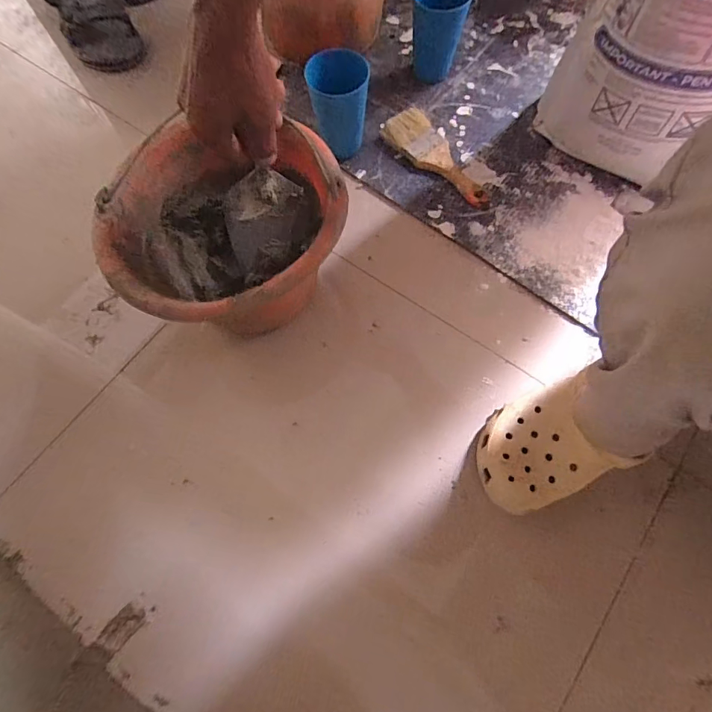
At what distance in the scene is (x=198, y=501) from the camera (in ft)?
1.607

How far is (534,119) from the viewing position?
0.648 metres

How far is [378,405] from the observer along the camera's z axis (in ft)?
1.751

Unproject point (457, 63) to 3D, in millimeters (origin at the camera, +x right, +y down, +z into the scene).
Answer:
(163, -472, 700)

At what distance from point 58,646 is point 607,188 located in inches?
33.04

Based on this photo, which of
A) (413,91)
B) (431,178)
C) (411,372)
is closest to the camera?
(411,372)

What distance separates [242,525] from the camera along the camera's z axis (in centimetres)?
48.2

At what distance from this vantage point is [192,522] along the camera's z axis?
482 millimetres

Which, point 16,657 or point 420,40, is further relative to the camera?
point 420,40

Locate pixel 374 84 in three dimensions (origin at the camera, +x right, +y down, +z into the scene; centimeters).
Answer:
(2.9, -42.6, 68.2)

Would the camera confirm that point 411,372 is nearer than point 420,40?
Yes

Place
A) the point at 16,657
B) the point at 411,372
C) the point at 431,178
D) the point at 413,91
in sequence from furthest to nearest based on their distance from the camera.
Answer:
the point at 413,91, the point at 431,178, the point at 411,372, the point at 16,657

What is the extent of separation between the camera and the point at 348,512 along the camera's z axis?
481 mm

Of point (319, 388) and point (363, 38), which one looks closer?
point (319, 388)

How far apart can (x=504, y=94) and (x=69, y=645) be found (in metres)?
0.897

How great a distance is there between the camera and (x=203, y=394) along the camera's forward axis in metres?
0.533

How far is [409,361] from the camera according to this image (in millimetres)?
551

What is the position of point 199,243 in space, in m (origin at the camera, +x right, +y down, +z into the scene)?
(-0.194, -0.139, 0.537)

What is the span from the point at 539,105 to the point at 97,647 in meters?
0.883

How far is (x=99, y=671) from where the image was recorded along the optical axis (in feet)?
1.397

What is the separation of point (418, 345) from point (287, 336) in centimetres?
16.7

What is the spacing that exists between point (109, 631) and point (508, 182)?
731 mm

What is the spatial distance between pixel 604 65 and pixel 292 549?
2.107 feet
